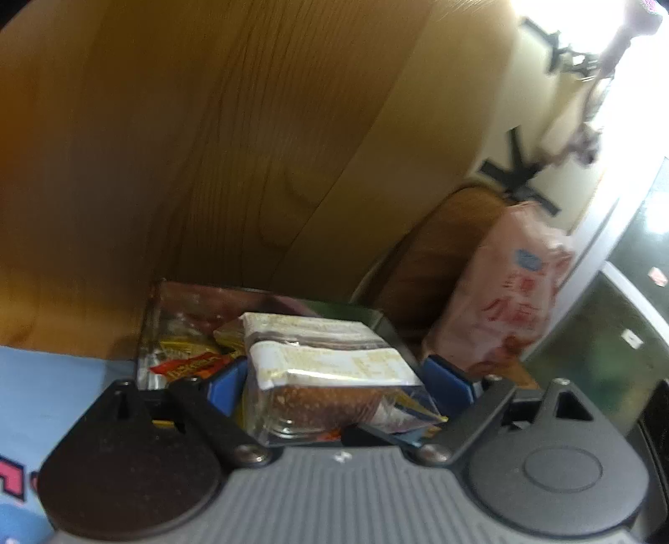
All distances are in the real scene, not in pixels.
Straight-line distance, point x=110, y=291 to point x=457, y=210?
Approx. 13 inches

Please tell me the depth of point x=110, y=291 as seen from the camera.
Approx. 8 inches

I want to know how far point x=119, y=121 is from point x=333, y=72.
Approx. 5 inches

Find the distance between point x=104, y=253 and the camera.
Approx. 7 inches

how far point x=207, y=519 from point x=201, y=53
Approx. 7 inches

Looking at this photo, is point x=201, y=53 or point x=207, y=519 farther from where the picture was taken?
Point x=201, y=53

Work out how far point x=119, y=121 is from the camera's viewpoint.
Approx. 5 inches

